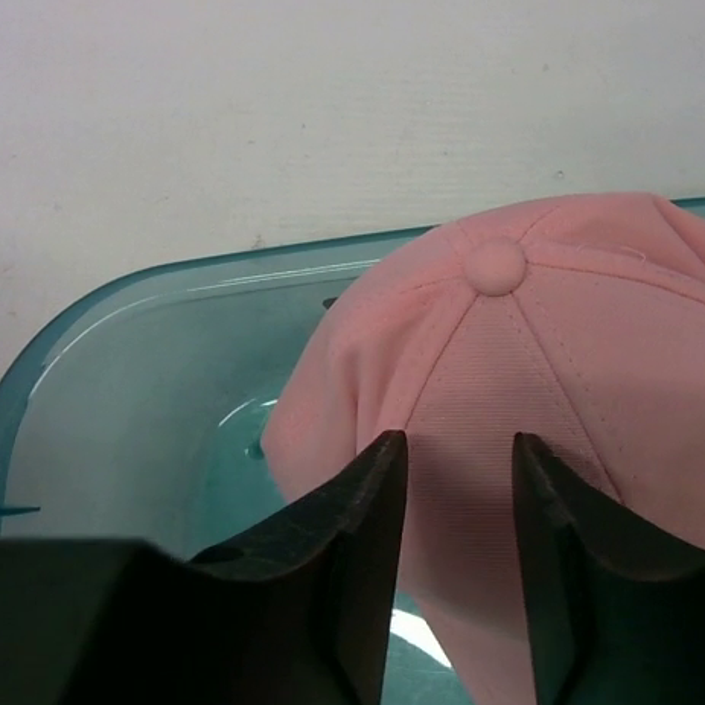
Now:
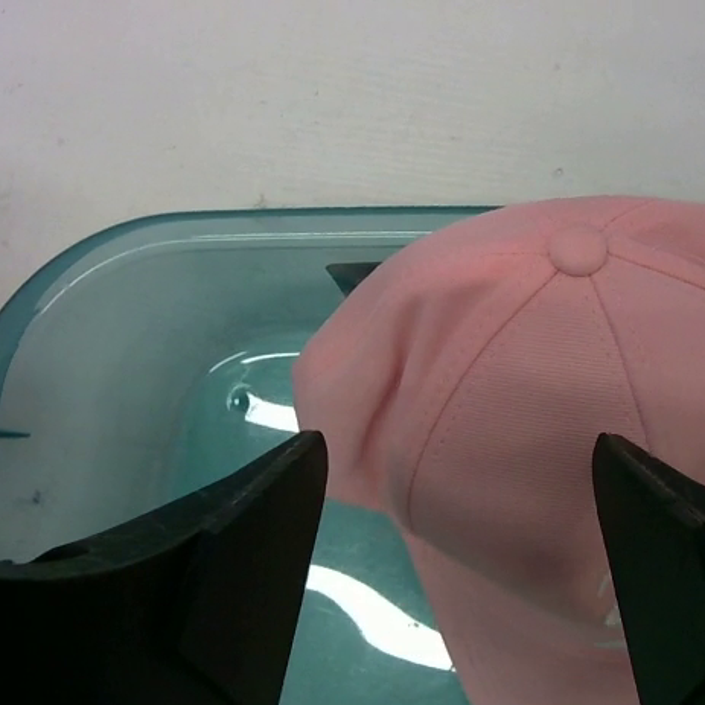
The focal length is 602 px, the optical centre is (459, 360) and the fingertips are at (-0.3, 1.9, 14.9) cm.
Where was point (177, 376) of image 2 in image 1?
[190, 430]
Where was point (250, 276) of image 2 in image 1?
[254, 319]
